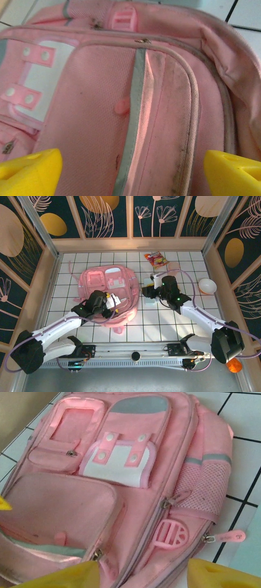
1. Need depth of the spot at pixel (86, 520) from the camera. [cm] Answer in a sentence.
Measured from the camera, the spot at pixel (86, 520) is 25.6 centimeters away.
2. Along the viewing direction, how far away is the spot at pixel (229, 500)? [cm] Answer in a sentence.
Along the camera's viewing axis, the spot at pixel (229, 500) is 27.3 centimeters out.
3. Please report the distance between the lens and the spot at pixel (163, 494). [cm] Answer in a sentence.
The camera depth at the spot at pixel (163, 494) is 26.4 centimeters.
4. How far is the spot at pixel (89, 554) to the spot at pixel (137, 490)? [cm] Answer in a sentence.
The distance separating the spot at pixel (89, 554) and the spot at pixel (137, 490) is roughly 10.5 centimeters.
5. Camera distance of the spot at pixel (137, 490)? [cm] Answer in a sentence.
In this image, the depth of the spot at pixel (137, 490) is roughly 28.3 centimeters.
6. What is the depth value of the spot at pixel (180, 518)? [cm] Answer in a sentence.
The camera's distance to the spot at pixel (180, 518) comes out to 25.0 centimeters.
7. Give an estimate of the distance between the spot at pixel (180, 518) and the spot at pixel (86, 520). [cm] Answer in a sentence.
Going straight from the spot at pixel (180, 518) to the spot at pixel (86, 520) covers 11.2 centimeters.
8. Need depth of the spot at pixel (89, 554) from the camera. [cm] Answer in a sentence.
As far as I can tell, the spot at pixel (89, 554) is 22.0 centimeters from the camera.
